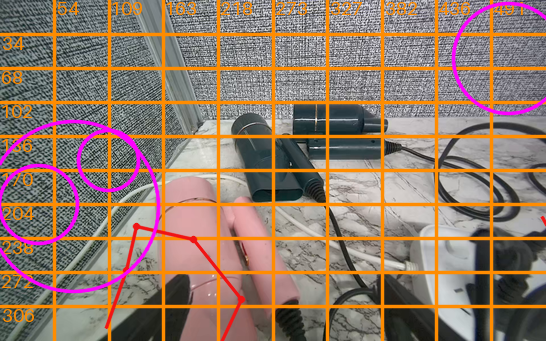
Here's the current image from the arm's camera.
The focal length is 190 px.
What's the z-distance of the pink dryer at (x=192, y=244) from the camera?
16.2 cm
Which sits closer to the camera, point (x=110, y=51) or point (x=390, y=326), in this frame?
point (x=390, y=326)
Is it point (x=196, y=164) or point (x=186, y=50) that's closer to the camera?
point (x=196, y=164)
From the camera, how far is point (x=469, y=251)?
16.5 cm
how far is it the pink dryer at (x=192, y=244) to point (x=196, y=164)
21.8 cm
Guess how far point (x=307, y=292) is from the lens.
17.9 cm
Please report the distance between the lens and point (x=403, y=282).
18.0 cm
